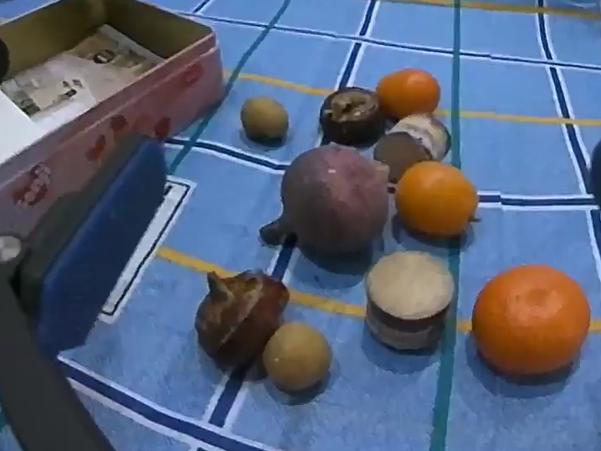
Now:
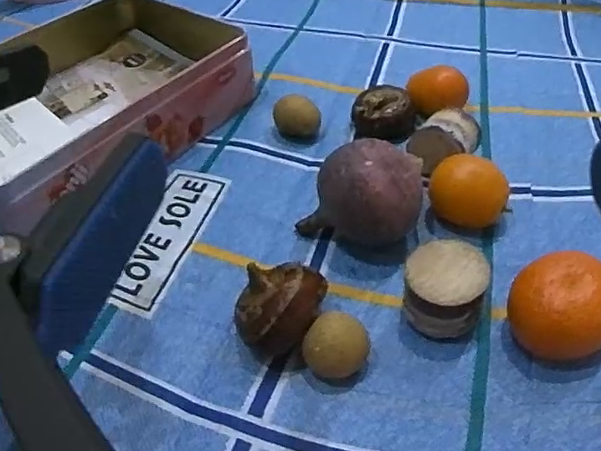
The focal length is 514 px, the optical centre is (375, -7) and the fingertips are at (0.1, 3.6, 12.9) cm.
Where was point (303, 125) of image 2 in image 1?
[270, 127]
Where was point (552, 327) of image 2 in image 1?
[516, 342]
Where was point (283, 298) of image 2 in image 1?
[243, 307]
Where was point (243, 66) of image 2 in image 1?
[211, 65]
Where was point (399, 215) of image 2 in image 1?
[363, 225]
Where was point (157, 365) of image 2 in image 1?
[120, 371]
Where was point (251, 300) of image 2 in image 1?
[211, 309]
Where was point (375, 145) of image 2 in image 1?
[339, 152]
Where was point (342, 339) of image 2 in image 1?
[302, 350]
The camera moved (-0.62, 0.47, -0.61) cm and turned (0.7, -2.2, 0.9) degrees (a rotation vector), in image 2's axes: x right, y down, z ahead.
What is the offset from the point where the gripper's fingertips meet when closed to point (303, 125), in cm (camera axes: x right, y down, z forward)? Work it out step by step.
In image 1: (270, 127)
Lens distortion: too large to triangulate
Estimated depth: about 29.1 cm
Right of the camera: about -4.2 cm
Down from the camera: about 7.7 cm
Offset = (right, down, depth) - fingertips = (-4.2, 7.7, 29.1) - (0.1, 3.6, 12.9) = (-4.3, 4.1, 16.2) cm
If I closed now, would that point be between the fingertips? no
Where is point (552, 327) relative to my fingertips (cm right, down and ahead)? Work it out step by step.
In image 1: (516, 342)
Lens distortion: too large to triangulate
Estimated depth: about 14.9 cm
Right of the camera: about 6.4 cm
Down from the camera: about 12.1 cm
Offset = (right, down, depth) - fingertips = (6.4, 12.1, 14.9) - (0.1, 3.6, 12.9) = (6.3, 8.5, 2.0) cm
If I closed now, would that point be between the fingertips? no
